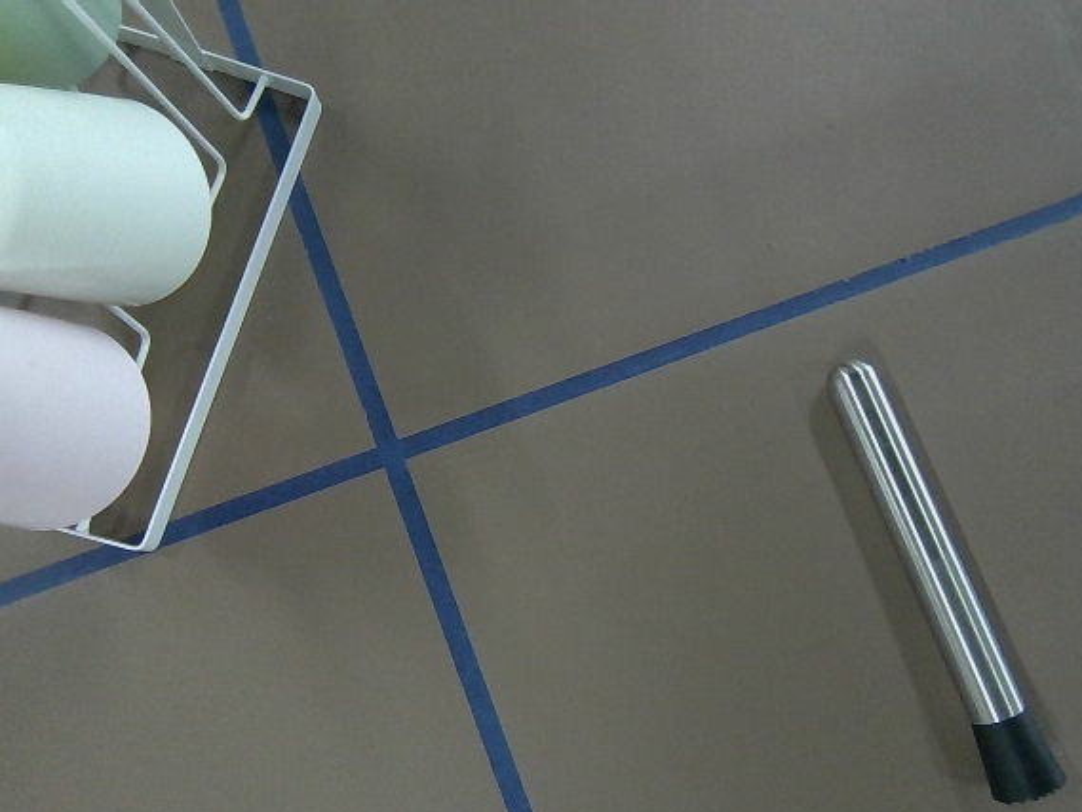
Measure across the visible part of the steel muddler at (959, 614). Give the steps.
Actual span ~ 21.3 cm
Edges: (856, 360), (1034, 798)
Span in pixels = sqrt((1034 - 856)**2 + (798 - 360)**2) = 473 px
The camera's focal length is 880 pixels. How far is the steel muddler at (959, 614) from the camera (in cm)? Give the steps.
Distance from the camera = focal length * actual span / span in pixels = 880 * 21.3 / 473 = 39.6 cm
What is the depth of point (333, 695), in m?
0.390
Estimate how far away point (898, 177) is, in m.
0.446
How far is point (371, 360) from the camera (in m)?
0.412
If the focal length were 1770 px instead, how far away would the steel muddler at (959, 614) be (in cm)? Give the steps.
Distance from the camera = focal length * actual span / span in pixels = 1770 * 21.3 / 473 = 79.7 cm
